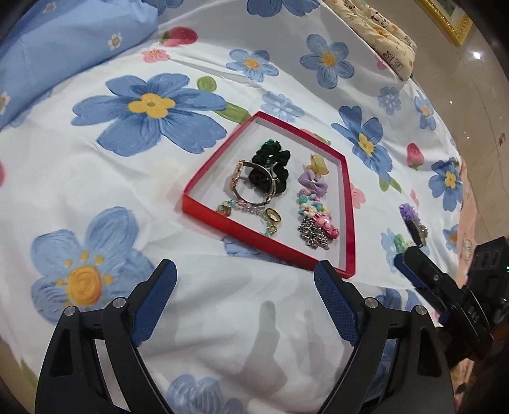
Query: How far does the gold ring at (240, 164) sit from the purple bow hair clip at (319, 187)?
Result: 0.137 m
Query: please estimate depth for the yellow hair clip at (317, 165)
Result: 0.313 m
